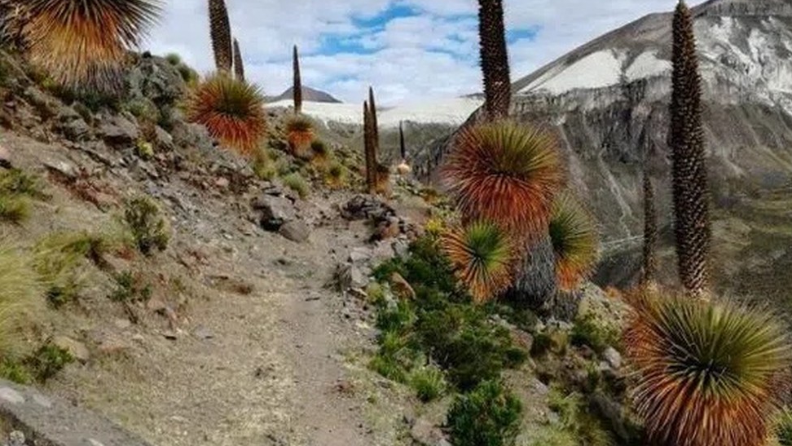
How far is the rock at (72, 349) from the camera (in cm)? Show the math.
Edges: (57, 335), (88, 360)
Actual size: about 36.0 cm
Size in the image = sqrt((88 - 57)^2 + (360 - 335)^2) = 40 px
Focal length: about 800 px
Distance from the camera = focal length * actual size / size in the image = 800 * 36.0 / 40 = 720.0 cm
